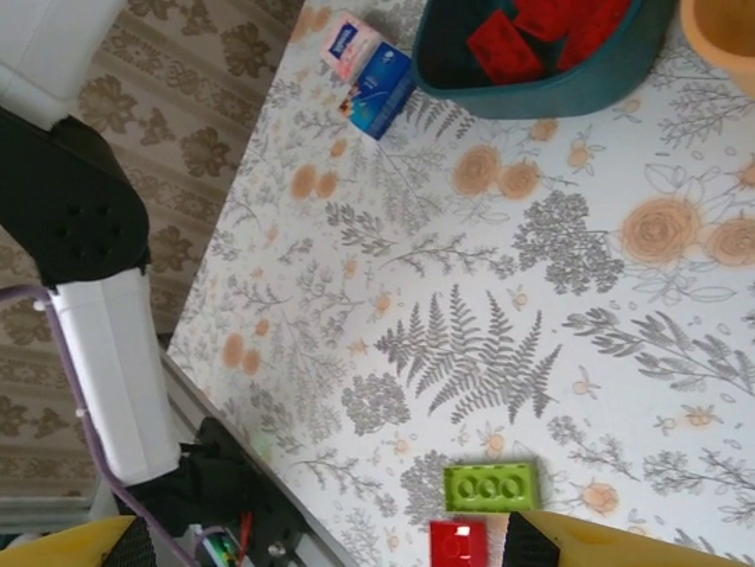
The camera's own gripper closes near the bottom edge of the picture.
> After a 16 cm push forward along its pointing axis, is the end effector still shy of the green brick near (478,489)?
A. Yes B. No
A. Yes
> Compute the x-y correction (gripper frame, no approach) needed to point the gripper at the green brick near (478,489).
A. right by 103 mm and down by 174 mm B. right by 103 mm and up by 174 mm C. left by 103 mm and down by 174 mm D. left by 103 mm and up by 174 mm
A. right by 103 mm and down by 174 mm
